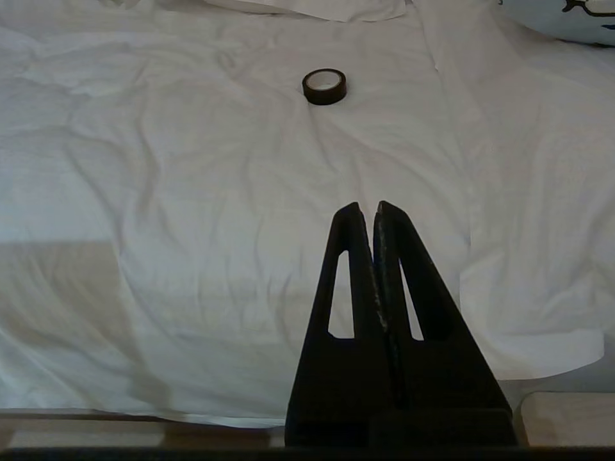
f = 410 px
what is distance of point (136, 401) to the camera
Somewhere near 18.5 inches.
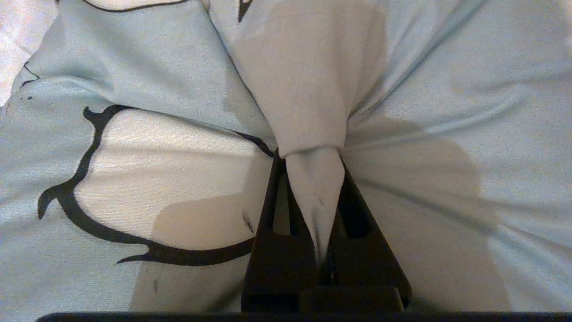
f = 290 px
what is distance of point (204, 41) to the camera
Somewhere near 6.9 inches.
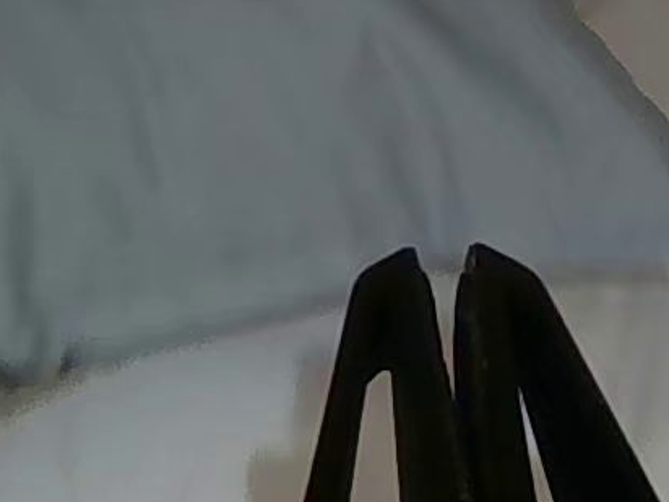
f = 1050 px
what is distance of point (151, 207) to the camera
Somewhere near 12.9 inches.
